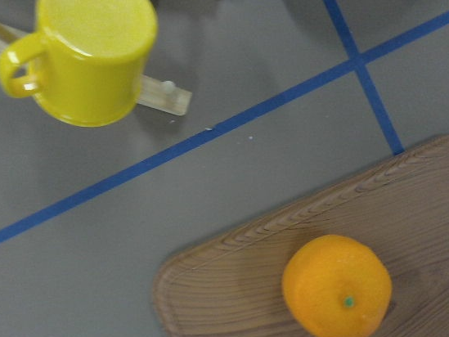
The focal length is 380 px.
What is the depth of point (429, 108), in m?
0.320
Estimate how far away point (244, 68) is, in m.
0.315
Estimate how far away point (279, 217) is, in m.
0.307
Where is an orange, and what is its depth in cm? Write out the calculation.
Position in the image: (337, 287)
Endpoints: (303, 326), (372, 251)
Size in the image = sqrt((372 - 303)^2 + (326 - 251)^2) = 102 px
Physical size: about 7.1 cm
Depth = focal length * physical size / size in the image = 380 * 7.1 / 102 = 26.5 cm
